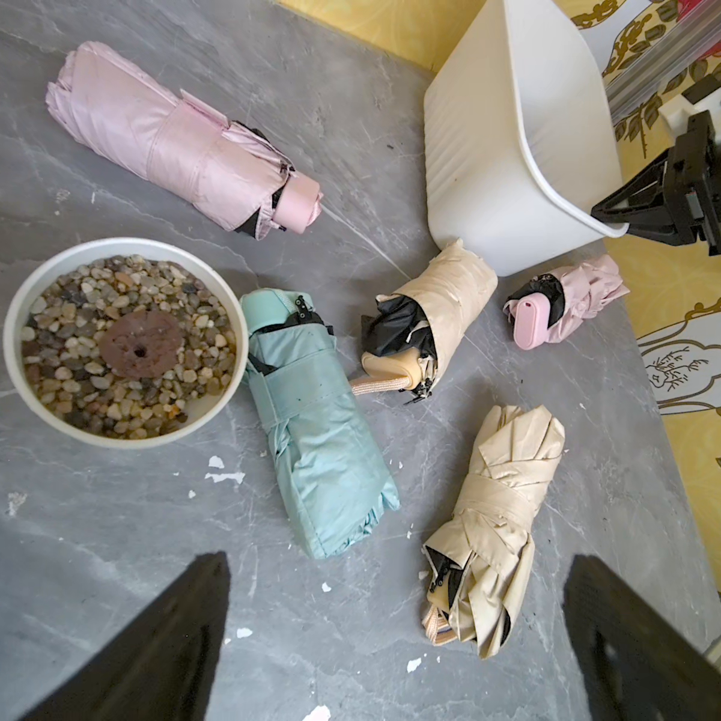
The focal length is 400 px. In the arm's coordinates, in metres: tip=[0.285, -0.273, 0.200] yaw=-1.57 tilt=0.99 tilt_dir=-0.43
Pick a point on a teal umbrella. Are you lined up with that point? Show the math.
Teal umbrella: pixel (335, 482)
Going straight down, the gripper lands at: (225, 547)
Error right in the picture ≈ 0.048 m
Error up in the picture ≈ 0.034 m
Picture right, in the arm's axes = (cos(yaw), sin(yaw)) = (cos(-1.57), sin(-1.57)) = (0.001, -1.000)
Picture up, in the arm's axes = (-sin(yaw), cos(yaw)) = (1.000, 0.001)
Move = error right × picture right + error up × picture up = 0.048 × (0.001, -1.000) + 0.034 × (1.000, 0.001) = (0.034, -0.048) m
Target = tip + move = (0.285, -0.273) + (0.034, -0.048) = (0.319, -0.321) m
Distance to move = √(0.034² + (-0.048)²) = 0.059 m
Lined up (within 0.02 m)? 0.059 ≥ 0.02, so no
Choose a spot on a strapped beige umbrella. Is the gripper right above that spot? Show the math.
Strapped beige umbrella: pixel (479, 551)
Going straight down, the gripper lands at: (225, 547)
Error right in the picture ≈ 0.165 m
Error up in the picture ≈ -0.006 m
Picture right, in the arm's axes = (cos(yaw), sin(yaw)) = (cos(-1.57), sin(-1.57)) = (0.001, -1.000)
Picture up, in the arm's axes = (-sin(yaw), cos(yaw)) = (1.000, 0.001)
Move = error right × picture right + error up × picture up = 0.165 × (0.001, -1.000) + (-0.006) × (1.000, 0.001) = (-0.006, -0.165) m
Target = tip + move = (0.285, -0.273) + (-0.006, -0.165) = (0.279, -0.438) m
Distance to move = √((-0.006)² + (-0.165)²) = 0.165 m
Lined up (within 0.02 m)? 0.165 ≥ 0.02, so no
